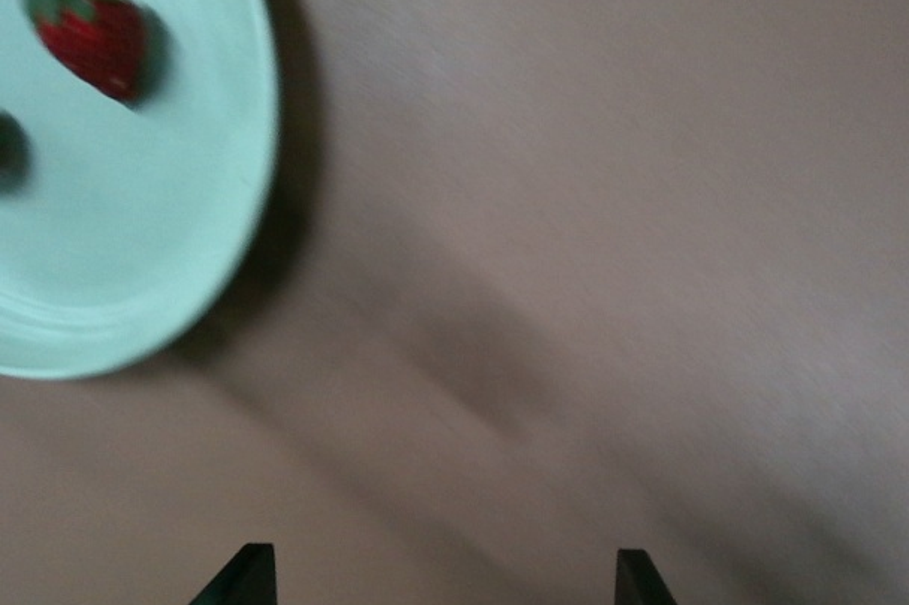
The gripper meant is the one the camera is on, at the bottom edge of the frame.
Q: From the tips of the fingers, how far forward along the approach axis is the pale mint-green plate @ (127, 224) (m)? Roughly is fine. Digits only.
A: 0.06
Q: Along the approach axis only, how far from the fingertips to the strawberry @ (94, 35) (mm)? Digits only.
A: 30
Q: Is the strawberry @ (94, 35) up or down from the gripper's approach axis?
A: up
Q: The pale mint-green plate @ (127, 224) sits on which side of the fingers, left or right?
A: left
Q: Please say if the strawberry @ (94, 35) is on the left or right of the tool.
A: left
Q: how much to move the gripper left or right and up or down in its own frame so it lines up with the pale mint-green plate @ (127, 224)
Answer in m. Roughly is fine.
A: left: 0.12, then up: 0.11
